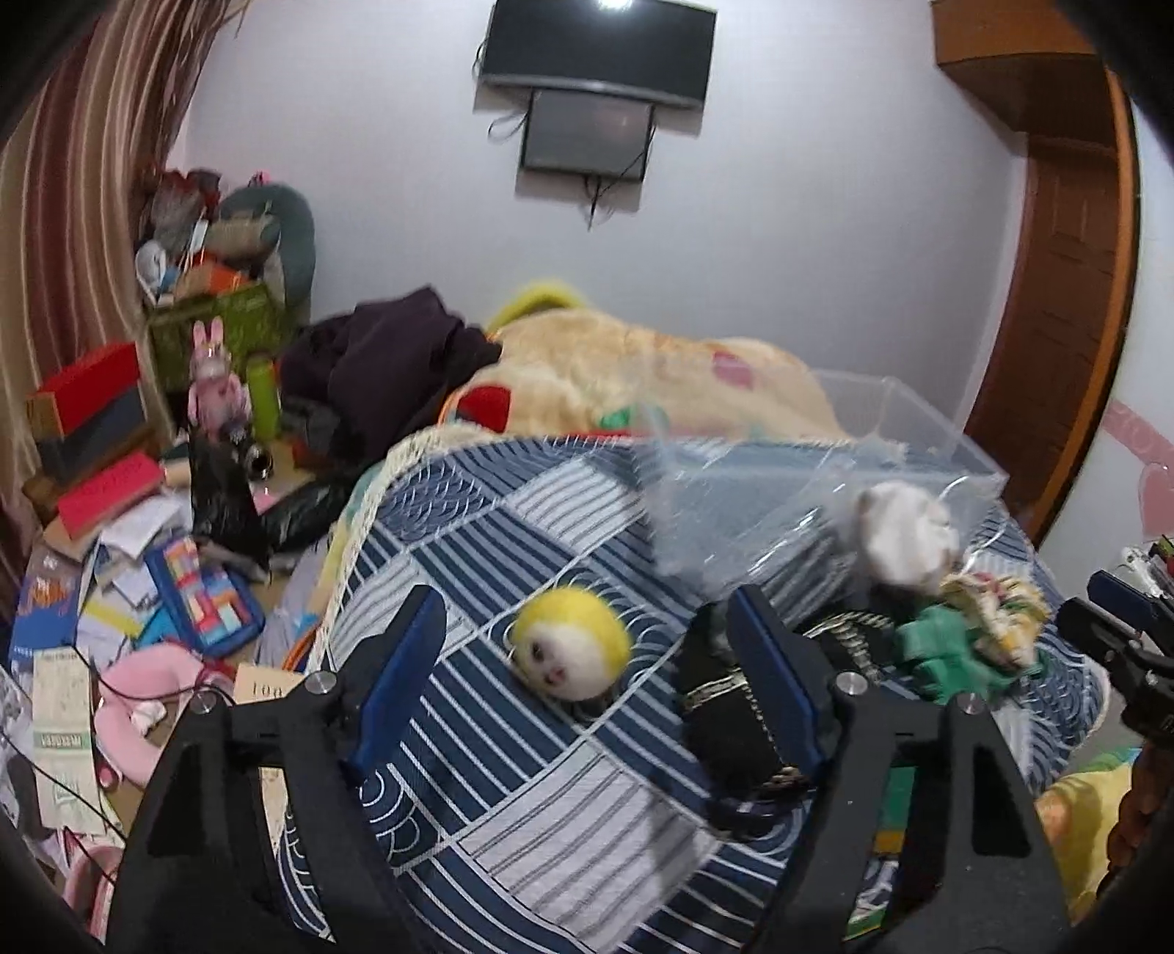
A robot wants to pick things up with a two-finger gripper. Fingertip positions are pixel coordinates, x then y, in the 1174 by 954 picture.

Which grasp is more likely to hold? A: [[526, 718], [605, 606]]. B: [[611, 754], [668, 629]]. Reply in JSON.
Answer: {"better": "A", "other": "slips"}

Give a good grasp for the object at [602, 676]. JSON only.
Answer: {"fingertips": [[485, 626], [662, 691]]}

